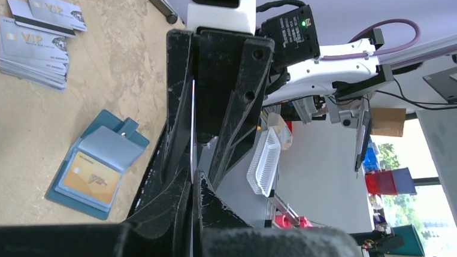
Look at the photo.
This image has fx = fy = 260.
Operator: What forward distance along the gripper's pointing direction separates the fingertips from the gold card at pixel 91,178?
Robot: 5.1 in
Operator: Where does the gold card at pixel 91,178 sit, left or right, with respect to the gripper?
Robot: Left
